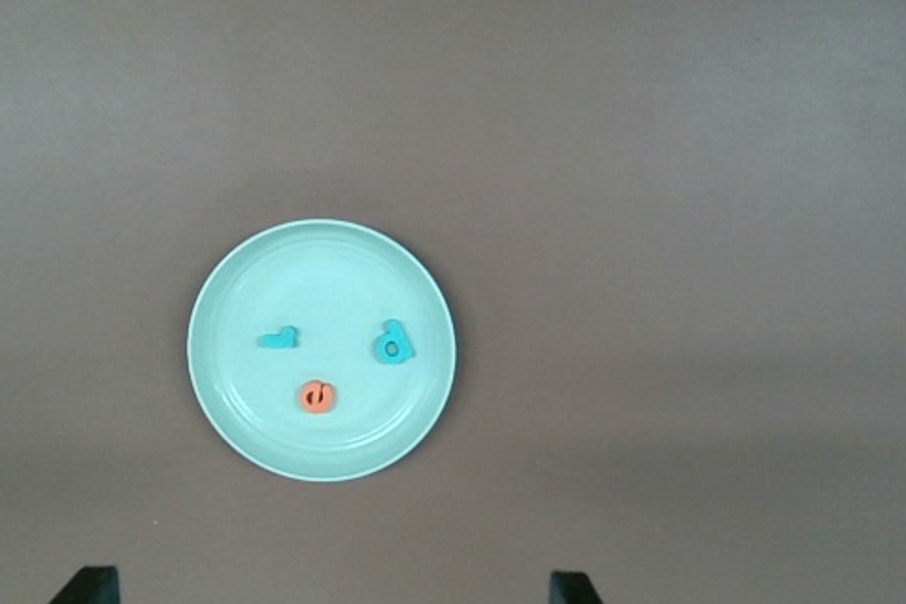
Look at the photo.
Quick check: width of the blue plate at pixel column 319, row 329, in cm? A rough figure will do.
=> About 20 cm.
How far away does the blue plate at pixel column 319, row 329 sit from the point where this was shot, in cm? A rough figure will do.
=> About 56 cm.
